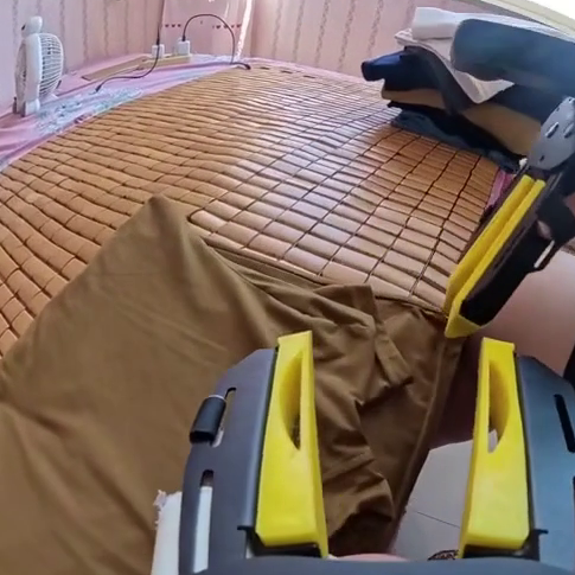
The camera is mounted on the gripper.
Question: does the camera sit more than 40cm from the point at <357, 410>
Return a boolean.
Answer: false

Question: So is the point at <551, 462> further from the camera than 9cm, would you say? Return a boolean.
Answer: false

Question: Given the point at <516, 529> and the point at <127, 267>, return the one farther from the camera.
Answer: point at <127, 267>

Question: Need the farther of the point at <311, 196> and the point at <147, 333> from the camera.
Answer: point at <311, 196>

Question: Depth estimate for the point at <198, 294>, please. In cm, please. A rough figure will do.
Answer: 25

